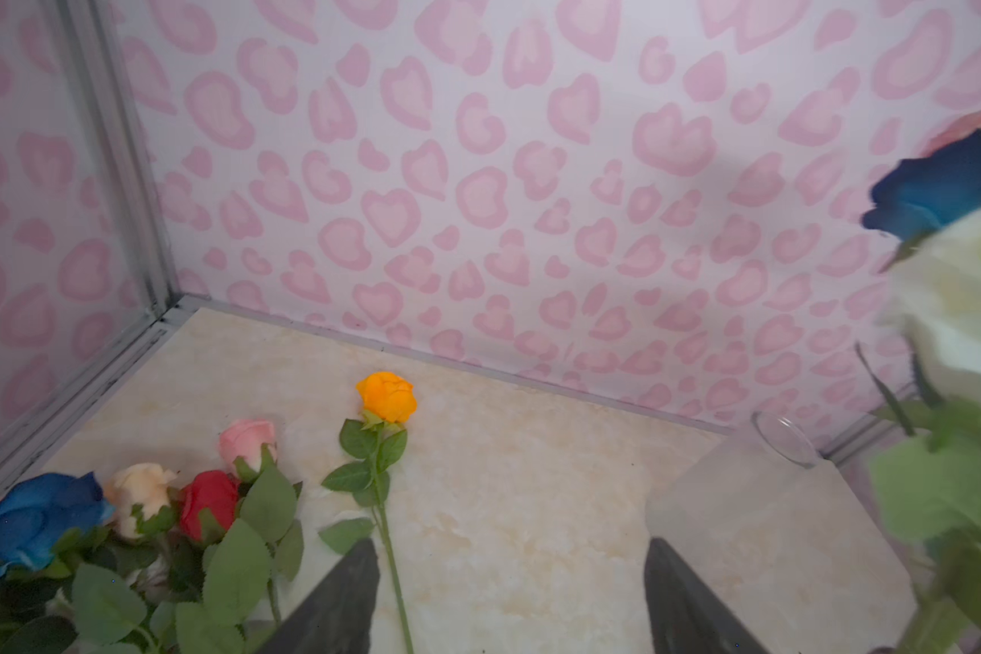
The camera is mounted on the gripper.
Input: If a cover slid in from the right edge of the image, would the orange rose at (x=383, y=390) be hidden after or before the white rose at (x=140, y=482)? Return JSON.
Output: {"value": "before"}
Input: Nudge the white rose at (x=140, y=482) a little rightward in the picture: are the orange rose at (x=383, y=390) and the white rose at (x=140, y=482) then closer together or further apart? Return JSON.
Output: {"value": "closer together"}
